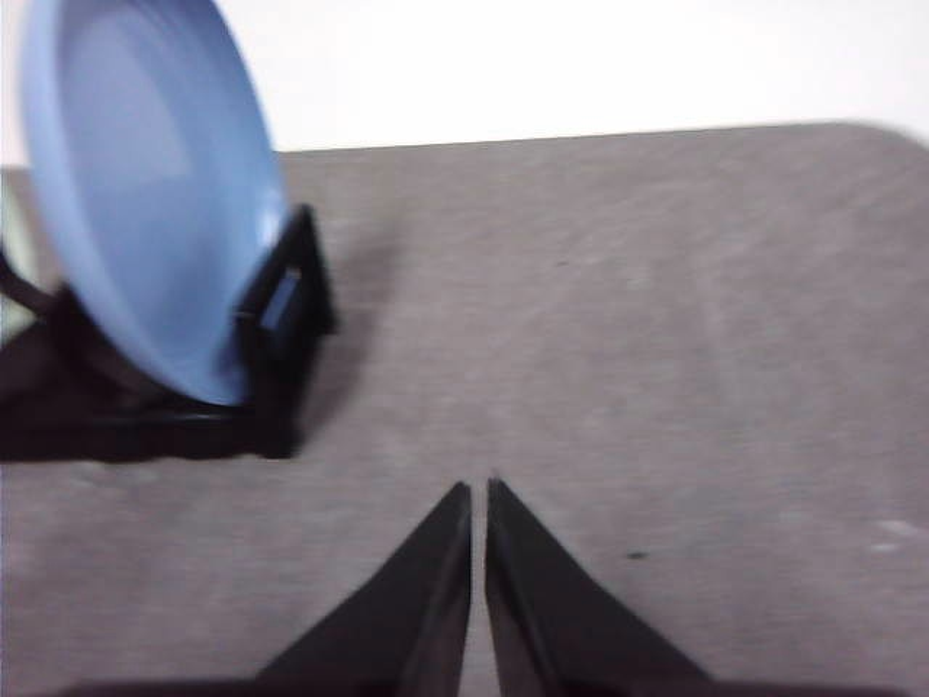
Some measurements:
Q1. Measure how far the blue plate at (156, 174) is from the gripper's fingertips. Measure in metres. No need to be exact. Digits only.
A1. 0.25

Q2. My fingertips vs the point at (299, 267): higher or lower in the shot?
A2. lower

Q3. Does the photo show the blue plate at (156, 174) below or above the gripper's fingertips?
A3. above

